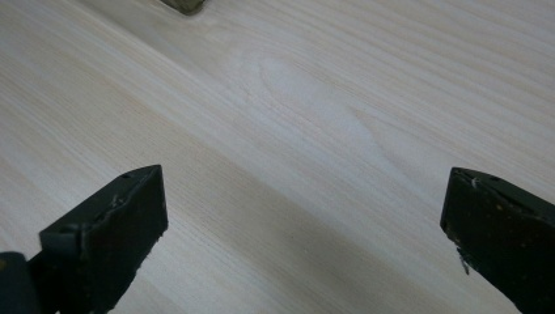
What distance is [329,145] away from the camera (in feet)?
0.573

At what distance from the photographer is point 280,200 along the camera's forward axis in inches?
6.54

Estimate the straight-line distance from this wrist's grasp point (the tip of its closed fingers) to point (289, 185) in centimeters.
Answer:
5.7

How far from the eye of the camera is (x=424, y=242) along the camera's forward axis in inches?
6.13

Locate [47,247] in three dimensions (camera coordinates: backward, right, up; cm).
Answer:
(-5.7, -4.6, -1.8)

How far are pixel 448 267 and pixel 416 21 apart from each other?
6.35 inches

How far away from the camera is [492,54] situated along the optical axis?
187 mm

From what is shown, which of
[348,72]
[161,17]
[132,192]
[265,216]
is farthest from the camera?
[161,17]

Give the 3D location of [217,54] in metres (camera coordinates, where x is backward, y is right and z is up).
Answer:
(-0.199, -0.041, 0.072)

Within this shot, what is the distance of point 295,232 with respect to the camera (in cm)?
16.1

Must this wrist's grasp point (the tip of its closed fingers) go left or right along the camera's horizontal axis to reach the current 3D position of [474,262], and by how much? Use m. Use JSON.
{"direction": "right", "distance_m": 0.044}

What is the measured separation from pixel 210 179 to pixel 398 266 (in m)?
0.117

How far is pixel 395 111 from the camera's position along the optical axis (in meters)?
0.179

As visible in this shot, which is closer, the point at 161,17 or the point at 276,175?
the point at 276,175

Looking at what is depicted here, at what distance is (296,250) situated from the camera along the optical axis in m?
0.158

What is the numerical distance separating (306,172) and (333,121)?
37 mm

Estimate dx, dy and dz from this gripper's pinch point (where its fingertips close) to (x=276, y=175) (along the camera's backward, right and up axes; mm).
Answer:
(-58, -9, -5)

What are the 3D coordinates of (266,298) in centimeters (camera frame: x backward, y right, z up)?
(-15.1, -0.6, -7.6)

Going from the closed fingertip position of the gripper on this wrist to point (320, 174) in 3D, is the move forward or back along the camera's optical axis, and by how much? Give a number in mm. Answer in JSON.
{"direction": "forward", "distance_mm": 57}

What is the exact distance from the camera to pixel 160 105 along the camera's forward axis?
18.9cm

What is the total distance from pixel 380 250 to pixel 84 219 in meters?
0.141

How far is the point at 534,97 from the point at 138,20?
0.904 ft

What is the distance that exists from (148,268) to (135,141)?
7.8 centimetres

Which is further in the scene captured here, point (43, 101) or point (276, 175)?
point (43, 101)

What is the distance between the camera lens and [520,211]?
62mm

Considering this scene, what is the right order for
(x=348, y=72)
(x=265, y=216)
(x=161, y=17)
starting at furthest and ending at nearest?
(x=161, y=17) → (x=348, y=72) → (x=265, y=216)

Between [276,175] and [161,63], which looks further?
[161,63]
